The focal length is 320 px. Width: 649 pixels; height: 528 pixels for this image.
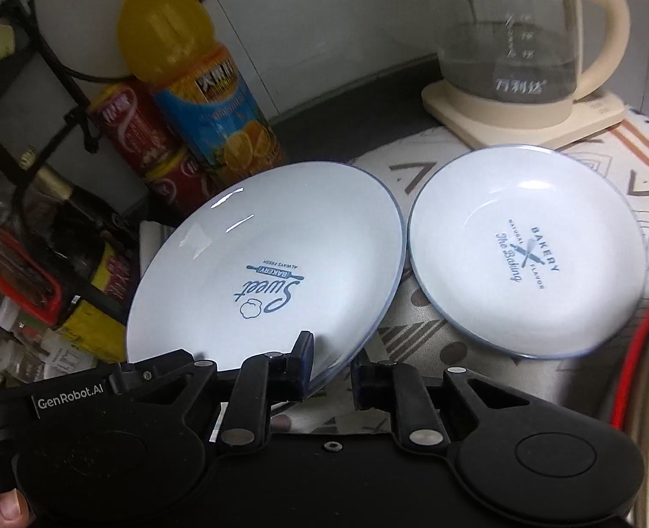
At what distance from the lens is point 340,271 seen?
18.0cm

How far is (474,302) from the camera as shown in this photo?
0.629ft

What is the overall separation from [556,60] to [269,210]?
26.4 cm

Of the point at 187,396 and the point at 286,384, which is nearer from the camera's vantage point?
the point at 187,396

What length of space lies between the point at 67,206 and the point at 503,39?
393 mm

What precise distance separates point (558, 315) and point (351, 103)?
30.2 centimetres

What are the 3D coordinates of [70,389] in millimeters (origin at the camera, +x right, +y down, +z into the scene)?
(-103, 50, 92)

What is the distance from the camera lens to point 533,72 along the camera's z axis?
180 mm

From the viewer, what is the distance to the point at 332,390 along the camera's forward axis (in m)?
0.19

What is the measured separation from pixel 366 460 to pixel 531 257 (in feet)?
0.66

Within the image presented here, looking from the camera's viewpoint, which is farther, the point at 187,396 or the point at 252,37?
the point at 252,37

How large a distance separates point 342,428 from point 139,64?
31.0 centimetres

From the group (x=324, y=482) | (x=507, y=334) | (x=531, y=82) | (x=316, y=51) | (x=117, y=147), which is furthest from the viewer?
(x=316, y=51)

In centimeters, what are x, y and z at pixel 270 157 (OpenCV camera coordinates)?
(-5.3, -10.3, 29.7)

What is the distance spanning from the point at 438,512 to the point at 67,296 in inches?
10.63

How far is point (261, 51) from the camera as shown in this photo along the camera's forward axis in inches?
11.24

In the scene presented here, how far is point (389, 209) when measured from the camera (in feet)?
0.54

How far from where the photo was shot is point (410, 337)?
0.645 feet

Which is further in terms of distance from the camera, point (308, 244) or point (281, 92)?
point (281, 92)

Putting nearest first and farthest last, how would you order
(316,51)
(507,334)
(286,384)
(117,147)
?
(286,384), (507,334), (117,147), (316,51)

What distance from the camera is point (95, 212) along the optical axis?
0.838ft

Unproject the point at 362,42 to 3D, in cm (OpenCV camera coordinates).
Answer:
(4.2, -25.5, 30.5)

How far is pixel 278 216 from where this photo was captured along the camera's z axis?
218 mm
